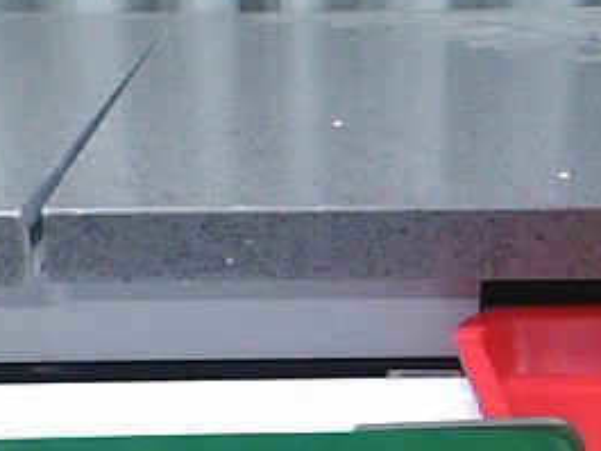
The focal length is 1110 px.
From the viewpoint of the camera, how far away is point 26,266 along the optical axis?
53.3 centimetres

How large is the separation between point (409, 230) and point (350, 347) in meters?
0.077

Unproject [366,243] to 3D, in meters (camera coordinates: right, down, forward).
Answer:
(0.031, 0.009, 0.526)

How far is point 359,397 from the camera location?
0.544 metres

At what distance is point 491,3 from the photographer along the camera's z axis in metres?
1.106

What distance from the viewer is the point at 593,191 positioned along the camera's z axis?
0.538 meters

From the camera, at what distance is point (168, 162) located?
596 millimetres

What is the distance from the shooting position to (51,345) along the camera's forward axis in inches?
22.19

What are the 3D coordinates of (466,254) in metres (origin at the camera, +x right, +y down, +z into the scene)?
(0.079, 0.014, 0.526)

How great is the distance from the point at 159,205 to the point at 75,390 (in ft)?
0.346

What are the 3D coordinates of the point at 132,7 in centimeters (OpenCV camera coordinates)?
(-16.4, -21.3, 110.0)

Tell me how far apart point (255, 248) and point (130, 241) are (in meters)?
0.059

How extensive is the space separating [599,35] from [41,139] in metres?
0.506

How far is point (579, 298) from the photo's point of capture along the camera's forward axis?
0.544 m

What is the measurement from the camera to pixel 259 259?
0.531 m

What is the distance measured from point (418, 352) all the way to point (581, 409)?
0.284 feet

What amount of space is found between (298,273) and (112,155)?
139 millimetres

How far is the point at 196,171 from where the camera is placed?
0.578 m
